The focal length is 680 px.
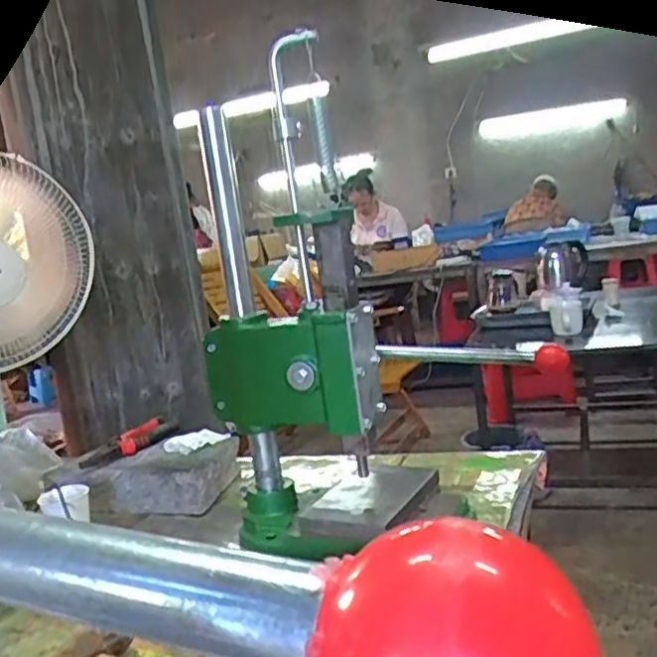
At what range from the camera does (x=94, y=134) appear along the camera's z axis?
5.219ft

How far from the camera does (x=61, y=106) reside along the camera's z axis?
1.56 m

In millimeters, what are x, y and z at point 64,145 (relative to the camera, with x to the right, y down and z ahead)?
(-622, -431, 1594)

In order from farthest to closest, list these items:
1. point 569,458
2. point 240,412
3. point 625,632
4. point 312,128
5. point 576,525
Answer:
1. point 569,458
2. point 576,525
3. point 625,632
4. point 240,412
5. point 312,128

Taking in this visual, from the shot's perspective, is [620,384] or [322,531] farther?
[620,384]

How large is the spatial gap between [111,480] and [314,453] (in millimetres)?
291

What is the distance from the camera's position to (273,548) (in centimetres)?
70.9

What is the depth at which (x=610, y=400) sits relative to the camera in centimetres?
237.8

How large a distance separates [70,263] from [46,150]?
493mm

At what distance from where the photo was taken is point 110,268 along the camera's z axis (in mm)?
1698

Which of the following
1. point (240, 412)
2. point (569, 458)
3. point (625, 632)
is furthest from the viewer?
point (569, 458)

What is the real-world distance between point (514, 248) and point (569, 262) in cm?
45.1

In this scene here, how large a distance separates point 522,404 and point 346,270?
6.342ft

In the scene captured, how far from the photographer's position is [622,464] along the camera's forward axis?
6.377 feet

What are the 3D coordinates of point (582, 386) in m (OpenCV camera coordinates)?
(0.982, 0.225, 2.626)

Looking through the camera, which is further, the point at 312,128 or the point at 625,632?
the point at 625,632

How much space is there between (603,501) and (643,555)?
222mm

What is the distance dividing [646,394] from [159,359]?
164.9 cm

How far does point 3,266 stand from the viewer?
3.835 feet

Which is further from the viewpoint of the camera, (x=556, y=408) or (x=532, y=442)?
(x=556, y=408)

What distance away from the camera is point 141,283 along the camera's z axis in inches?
68.02

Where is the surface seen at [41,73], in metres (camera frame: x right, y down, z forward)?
(-0.652, -0.577, 1.538)

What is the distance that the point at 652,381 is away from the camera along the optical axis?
251.1 cm
